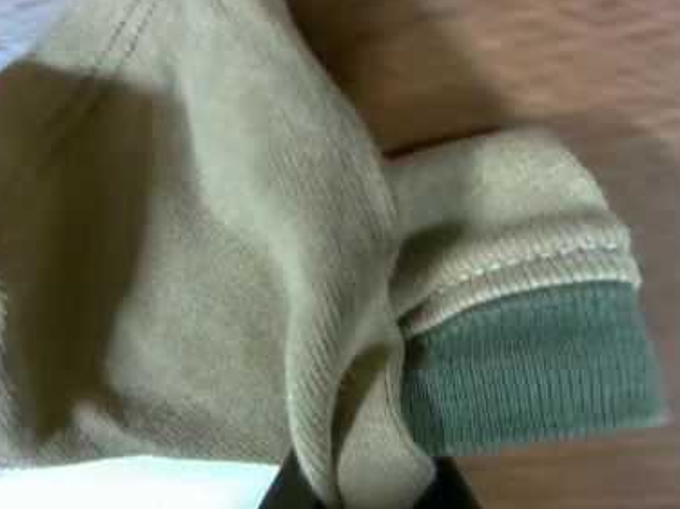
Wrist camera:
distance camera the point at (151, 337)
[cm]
9.9 centimetres

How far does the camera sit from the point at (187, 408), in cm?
9.9 centimetres

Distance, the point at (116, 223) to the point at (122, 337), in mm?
19 millimetres

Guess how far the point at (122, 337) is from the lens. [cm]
10.0 centimetres

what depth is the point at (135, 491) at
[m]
0.110 metres

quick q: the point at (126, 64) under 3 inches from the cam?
no

